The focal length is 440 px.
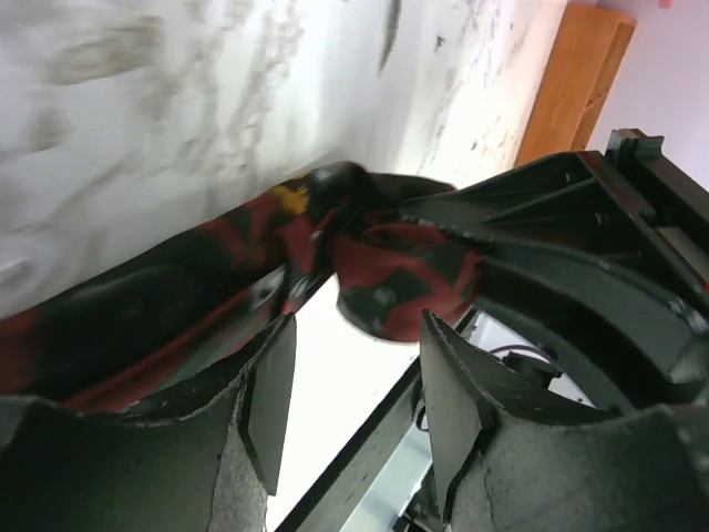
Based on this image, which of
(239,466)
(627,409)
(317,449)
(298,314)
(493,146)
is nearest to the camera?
(239,466)

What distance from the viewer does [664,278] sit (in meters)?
0.13

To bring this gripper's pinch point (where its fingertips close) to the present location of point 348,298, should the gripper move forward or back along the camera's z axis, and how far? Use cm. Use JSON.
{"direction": "forward", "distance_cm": 3.3}

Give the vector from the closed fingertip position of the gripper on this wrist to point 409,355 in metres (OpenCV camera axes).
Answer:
(0.049, 0.068, 0.279)

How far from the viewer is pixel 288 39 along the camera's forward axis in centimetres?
13.0

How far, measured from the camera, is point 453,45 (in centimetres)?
23.0

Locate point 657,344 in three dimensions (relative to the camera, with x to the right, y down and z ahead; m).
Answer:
(0.086, 0.022, 0.125)

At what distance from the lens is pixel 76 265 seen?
102 mm

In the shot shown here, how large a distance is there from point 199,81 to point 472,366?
0.10 metres

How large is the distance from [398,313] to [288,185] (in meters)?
0.06

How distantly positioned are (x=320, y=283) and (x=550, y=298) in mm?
96

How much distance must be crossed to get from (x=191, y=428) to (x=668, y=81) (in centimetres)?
74.6

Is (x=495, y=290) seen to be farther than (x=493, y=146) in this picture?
No

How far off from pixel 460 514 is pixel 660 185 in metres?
0.14

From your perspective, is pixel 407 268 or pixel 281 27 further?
pixel 407 268

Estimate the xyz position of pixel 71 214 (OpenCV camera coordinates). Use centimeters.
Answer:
(-6.5, -1.2, 9.6)

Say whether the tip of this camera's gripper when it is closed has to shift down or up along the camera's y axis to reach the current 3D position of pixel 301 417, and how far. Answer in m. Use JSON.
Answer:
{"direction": "down", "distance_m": 0.070}

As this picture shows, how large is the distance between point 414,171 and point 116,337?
0.612 feet

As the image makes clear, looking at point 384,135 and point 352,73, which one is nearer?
point 352,73

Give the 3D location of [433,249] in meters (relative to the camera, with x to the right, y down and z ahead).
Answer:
(0.027, -0.007, 0.164)

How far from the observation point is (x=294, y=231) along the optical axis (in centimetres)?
15.5

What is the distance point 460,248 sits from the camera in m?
0.17

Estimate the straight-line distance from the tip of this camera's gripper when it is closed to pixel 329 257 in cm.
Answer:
4.1

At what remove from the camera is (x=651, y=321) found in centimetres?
12.5

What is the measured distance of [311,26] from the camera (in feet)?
0.45

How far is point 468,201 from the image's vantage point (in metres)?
0.19

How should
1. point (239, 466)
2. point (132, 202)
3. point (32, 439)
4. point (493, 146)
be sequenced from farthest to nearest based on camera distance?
1. point (493, 146)
2. point (132, 202)
3. point (239, 466)
4. point (32, 439)
